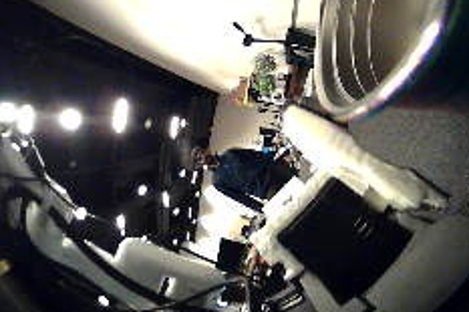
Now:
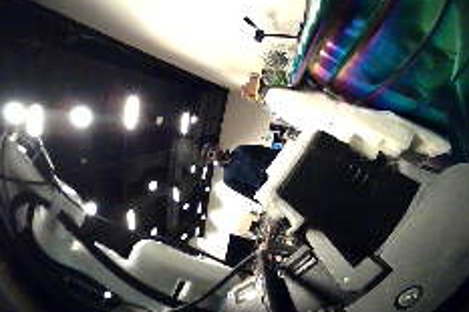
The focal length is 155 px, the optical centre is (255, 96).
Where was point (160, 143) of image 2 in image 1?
[149, 147]
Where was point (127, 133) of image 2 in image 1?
[117, 136]
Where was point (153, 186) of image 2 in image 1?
[143, 190]
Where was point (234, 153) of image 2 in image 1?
[223, 157]
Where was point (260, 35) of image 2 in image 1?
[249, 40]
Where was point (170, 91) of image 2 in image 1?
[159, 94]
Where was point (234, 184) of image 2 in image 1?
[224, 188]
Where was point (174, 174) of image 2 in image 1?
[163, 177]
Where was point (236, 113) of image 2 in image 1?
[224, 116]
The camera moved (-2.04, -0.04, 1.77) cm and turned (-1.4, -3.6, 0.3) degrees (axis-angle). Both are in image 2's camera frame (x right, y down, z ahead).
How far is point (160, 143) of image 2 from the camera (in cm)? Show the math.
Match in image 1: (149, 147)
Lens distortion: too large to triangulate
Depth by eye ≈ 353.8 cm
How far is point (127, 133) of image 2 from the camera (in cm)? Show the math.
Match in image 1: (117, 136)
Lens distortion: too large to triangulate
Depth by eye ≈ 267.5 cm
